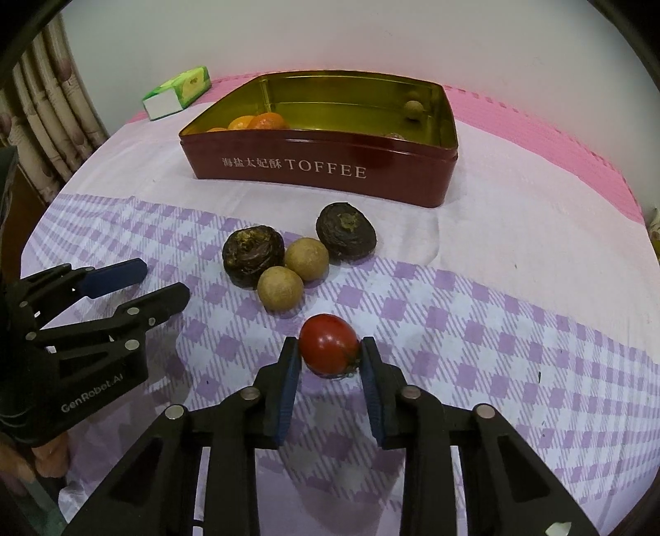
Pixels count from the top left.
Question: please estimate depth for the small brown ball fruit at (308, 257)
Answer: 0.135 m

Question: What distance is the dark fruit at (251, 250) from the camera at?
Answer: 0.138 m

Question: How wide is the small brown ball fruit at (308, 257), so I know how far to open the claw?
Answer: 0.024 m

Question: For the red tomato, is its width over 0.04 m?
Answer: no

